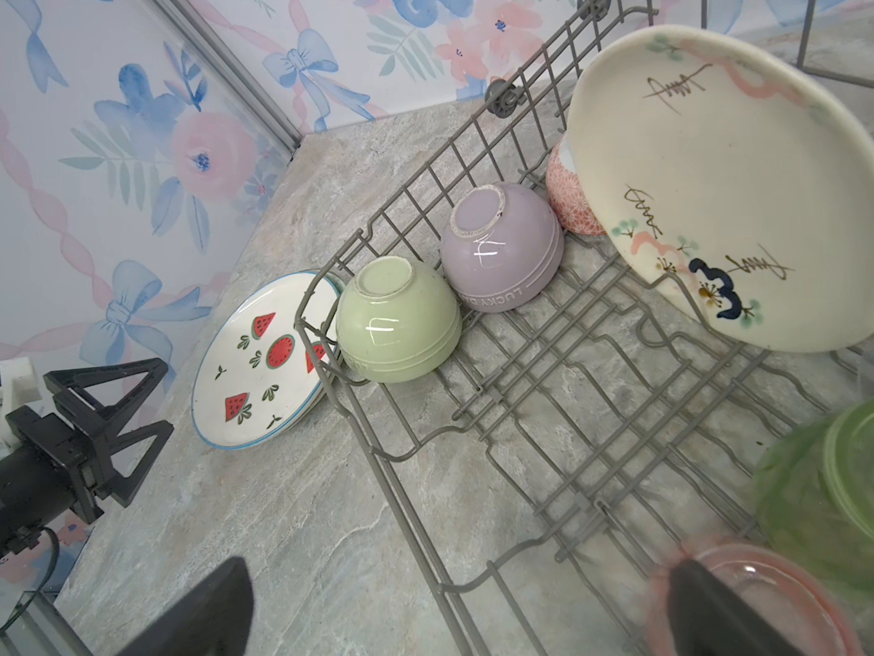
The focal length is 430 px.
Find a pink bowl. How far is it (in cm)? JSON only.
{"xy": [571, 203], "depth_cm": 37.5}
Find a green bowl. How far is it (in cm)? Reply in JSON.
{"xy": [397, 319], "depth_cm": 34.6}
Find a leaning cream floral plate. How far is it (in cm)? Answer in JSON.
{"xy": [738, 182], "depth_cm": 22.8}
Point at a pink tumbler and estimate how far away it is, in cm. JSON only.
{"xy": [764, 611], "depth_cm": 7.5}
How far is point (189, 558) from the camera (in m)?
0.45
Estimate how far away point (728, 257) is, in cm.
27.3
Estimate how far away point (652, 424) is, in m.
0.30
